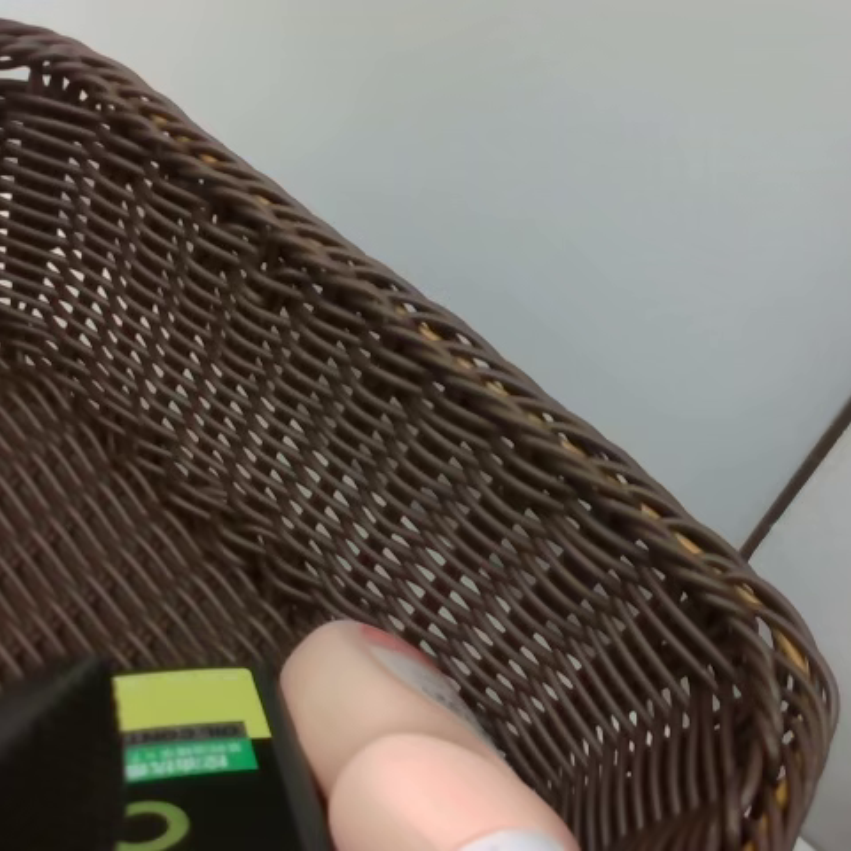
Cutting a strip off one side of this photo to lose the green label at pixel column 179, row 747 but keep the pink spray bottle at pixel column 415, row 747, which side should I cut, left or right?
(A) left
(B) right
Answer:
A
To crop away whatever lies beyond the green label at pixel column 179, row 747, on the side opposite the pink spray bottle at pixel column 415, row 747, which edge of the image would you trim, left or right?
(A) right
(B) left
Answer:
B
